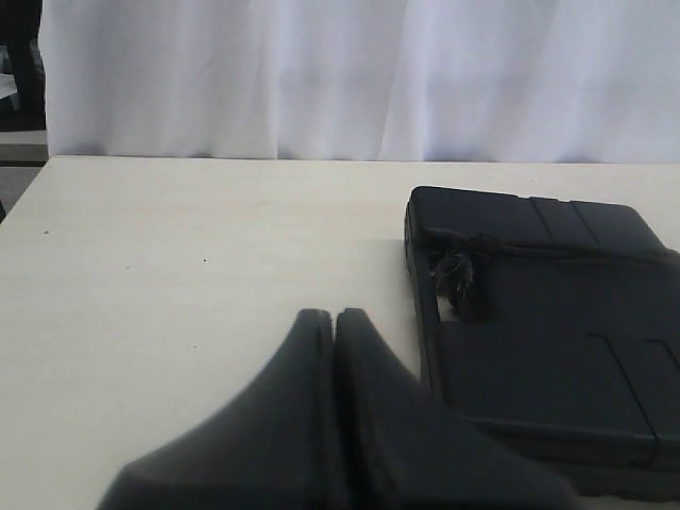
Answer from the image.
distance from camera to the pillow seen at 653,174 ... not visible
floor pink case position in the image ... not in view
pixel 470,335 depth (from camera) ... 33.4 centimetres
